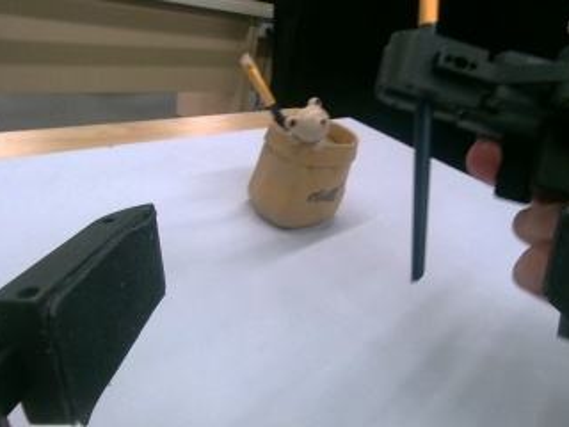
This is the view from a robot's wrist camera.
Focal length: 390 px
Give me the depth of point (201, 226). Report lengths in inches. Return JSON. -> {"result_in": 12.1}
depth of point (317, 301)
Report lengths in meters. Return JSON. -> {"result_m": 0.261}
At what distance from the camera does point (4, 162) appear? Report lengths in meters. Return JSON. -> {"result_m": 0.325}
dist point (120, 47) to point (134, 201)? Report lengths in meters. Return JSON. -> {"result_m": 1.404}
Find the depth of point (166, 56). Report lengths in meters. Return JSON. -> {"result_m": 1.605}
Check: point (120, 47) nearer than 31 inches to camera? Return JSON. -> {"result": false}
